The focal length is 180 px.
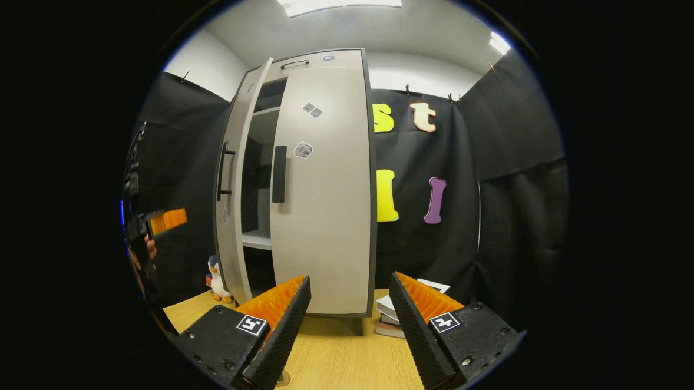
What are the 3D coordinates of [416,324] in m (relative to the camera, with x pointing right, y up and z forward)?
(0.040, -0.079, 0.066)

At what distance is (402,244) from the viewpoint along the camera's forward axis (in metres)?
0.84

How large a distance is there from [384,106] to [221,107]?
1092 mm

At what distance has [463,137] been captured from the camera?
884 millimetres

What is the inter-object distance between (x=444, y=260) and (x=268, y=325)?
3.373ft

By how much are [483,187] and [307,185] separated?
1009mm

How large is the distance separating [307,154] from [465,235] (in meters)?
0.96

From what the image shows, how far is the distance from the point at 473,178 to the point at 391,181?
0.55 meters

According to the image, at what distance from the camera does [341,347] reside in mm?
286

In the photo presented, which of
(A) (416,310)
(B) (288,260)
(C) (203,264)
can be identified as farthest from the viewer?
(C) (203,264)

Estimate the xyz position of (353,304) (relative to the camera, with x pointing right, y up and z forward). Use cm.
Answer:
(1.7, -28.4, 33.5)

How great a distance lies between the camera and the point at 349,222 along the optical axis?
1.167ft

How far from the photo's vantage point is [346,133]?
0.37 metres

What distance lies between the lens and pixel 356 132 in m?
0.37

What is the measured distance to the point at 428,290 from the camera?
99 mm

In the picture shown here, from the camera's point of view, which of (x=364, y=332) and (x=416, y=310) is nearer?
(x=416, y=310)

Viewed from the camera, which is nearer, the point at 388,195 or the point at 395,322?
the point at 395,322

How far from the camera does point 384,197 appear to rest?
858mm

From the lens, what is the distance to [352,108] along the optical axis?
1.221 ft

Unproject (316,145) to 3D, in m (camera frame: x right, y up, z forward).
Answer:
(-0.063, 0.122, 0.362)

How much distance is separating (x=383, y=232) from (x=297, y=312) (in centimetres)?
79.4

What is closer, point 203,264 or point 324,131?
point 324,131

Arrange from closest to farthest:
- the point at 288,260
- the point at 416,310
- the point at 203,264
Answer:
the point at 416,310, the point at 288,260, the point at 203,264
